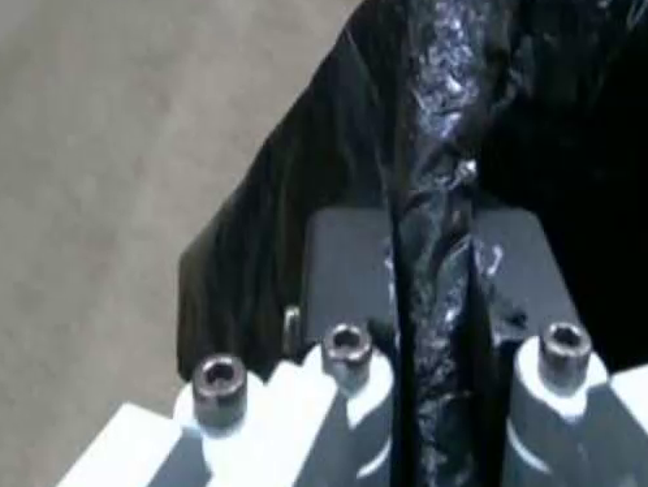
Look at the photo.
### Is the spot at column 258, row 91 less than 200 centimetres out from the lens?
Yes

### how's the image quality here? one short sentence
it's a bit soft and grainy, with the white gripper parts looking overexposed.

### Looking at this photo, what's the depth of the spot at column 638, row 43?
16.8 centimetres

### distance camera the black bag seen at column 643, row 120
18.4 centimetres

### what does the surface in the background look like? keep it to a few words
plain grayish-beige floor

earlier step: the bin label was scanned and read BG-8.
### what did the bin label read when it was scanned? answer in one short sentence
the bin label read BG-8.

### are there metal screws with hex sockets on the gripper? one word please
yes

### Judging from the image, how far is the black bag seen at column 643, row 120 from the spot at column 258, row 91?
74.7 centimetres

